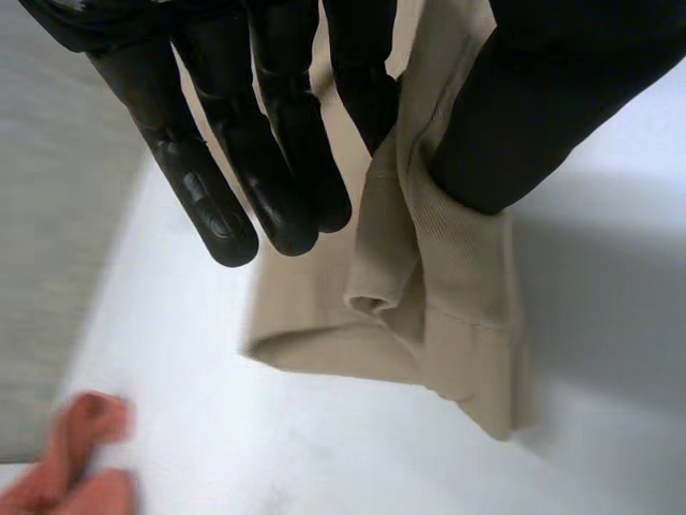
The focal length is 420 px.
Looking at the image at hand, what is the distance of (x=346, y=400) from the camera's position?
0.726ft

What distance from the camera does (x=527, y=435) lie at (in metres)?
0.159

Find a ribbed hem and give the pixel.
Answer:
[461, 278]

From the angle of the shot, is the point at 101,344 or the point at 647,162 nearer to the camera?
the point at 647,162

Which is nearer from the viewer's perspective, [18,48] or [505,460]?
[505,460]

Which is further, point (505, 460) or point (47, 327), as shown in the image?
point (47, 327)

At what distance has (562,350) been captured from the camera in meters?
0.159

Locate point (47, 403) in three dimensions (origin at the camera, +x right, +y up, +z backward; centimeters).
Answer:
(-46.5, -22.4, -65.4)

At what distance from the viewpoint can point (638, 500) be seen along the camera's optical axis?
0.439 ft

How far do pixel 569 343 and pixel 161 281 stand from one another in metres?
0.430

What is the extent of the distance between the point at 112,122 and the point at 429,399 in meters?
0.672

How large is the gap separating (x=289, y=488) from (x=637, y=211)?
21.6 cm

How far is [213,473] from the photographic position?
0.289 meters

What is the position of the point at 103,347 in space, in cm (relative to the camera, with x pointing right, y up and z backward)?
(-32.9, -11.8, -57.2)

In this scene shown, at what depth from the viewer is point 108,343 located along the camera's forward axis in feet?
1.828

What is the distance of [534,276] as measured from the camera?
0.571 ft

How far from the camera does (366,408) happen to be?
0.212 meters

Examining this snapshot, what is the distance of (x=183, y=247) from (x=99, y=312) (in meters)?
0.305
